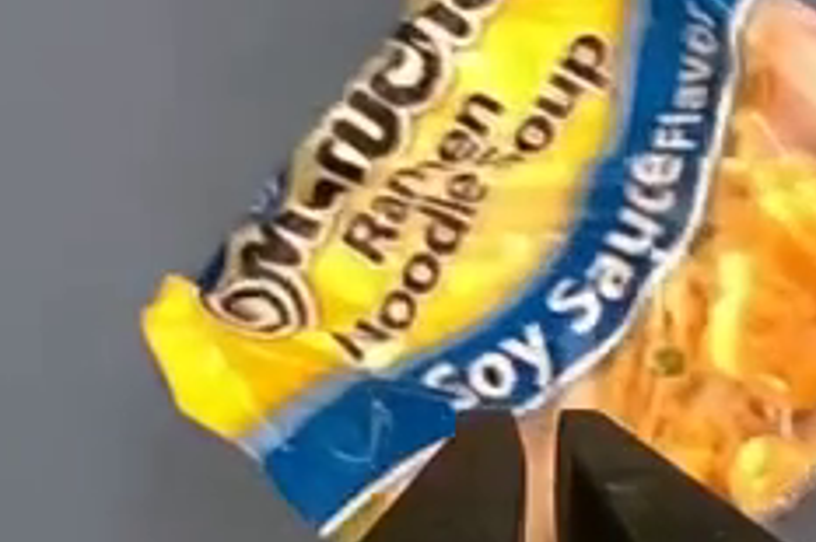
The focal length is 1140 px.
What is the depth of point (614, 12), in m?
0.171
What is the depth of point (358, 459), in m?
0.174
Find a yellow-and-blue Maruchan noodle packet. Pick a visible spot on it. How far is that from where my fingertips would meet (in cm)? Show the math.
Where the fingertips would meet: pixel (554, 471), depth ~ 10.9 cm
Yellow-and-blue Maruchan noodle packet: pixel (632, 208), depth ~ 16.6 cm
Forward = object depth - fingertip depth = 16.6 - 10.9 = 5.7 cm
Right of the fingertips ~ 1.7 cm
Down from the fingertips ~ -2.9 cm
Total distance = sqrt(forward**2 + right**2 + down**2) = sqrt(5.7**2 + 1.7**2 + (-2.9)**2) = 6.6 cm
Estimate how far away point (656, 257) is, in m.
0.163
